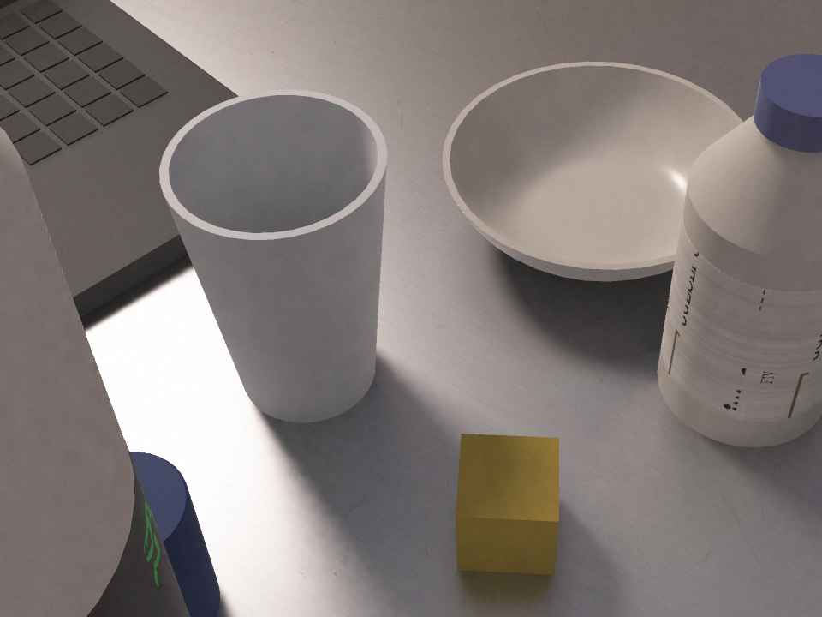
Between the bowl seen at <583, 165> and the spot at pixel <300, 191>, the one lying at greater depth is the bowl seen at <583, 165>.
The 3D distance between the bowl seen at <583, 165> and the cube seen at <508, 504> comes to 20 centimetres.
The range from the camera to the cube seen at <508, 504> is 38 centimetres.
